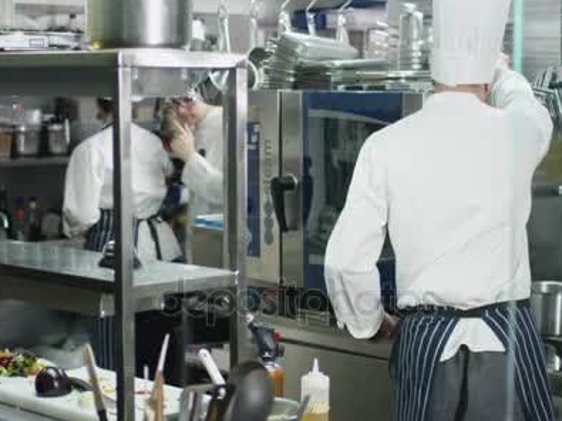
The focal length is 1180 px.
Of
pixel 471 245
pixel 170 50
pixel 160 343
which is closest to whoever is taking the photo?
pixel 170 50

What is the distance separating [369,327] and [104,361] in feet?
8.23

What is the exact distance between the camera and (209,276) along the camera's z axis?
2.01 meters

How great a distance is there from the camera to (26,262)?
2137 mm

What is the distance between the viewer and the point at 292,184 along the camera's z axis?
11.2ft

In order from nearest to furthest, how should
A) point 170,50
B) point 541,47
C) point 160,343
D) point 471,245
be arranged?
point 170,50 < point 471,245 < point 541,47 < point 160,343

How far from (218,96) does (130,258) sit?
8.96 ft

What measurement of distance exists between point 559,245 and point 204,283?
1.44 meters

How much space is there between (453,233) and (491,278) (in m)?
0.12

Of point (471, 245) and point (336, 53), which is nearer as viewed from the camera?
point (471, 245)

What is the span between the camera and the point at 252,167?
3.54m

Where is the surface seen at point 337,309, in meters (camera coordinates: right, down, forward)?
(0.12, 0.21, 2.53)

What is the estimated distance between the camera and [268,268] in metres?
3.53

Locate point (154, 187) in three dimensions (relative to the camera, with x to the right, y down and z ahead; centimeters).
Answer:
(-53, -10, 497)

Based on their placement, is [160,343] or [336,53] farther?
[160,343]

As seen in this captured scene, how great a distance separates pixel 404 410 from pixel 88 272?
86 cm

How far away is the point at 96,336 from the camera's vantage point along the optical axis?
197 inches

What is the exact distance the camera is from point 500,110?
250 cm

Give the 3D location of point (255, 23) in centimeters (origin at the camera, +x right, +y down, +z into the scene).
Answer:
(-9, -65, 410)

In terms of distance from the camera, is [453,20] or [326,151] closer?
[453,20]

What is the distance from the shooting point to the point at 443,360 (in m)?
2.43

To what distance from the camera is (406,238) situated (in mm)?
2450

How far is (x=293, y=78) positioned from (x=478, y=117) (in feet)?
3.93
